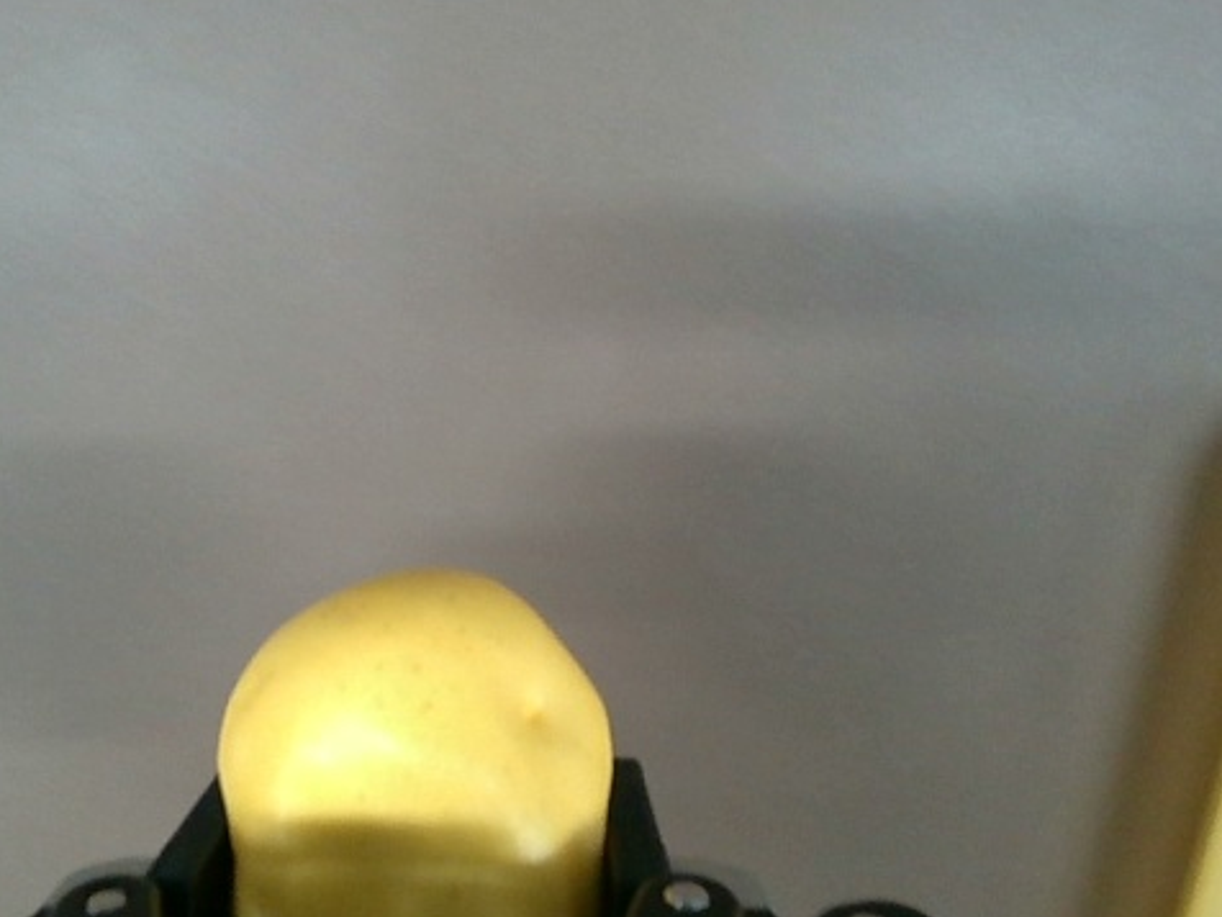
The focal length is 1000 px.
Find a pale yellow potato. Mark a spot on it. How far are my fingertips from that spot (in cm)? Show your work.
Where the fingertips would meet: pixel (430, 852), depth ≈ 16.4 cm
Pale yellow potato: pixel (414, 753), depth ≈ 13.3 cm
Forward = object depth − fingertip depth = 13.3 − 16.4 = -3.1 cm
Right of the fingertips ≈ 0.0 cm
Down from the fingertips ≈ -2.5 cm
Distance = √(forward² + right² + down²) = √((-3.1)² + 0.0² + (-2.5)²) = 4.0 cm
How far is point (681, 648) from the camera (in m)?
0.30
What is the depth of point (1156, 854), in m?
0.32
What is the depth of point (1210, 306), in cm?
27.6
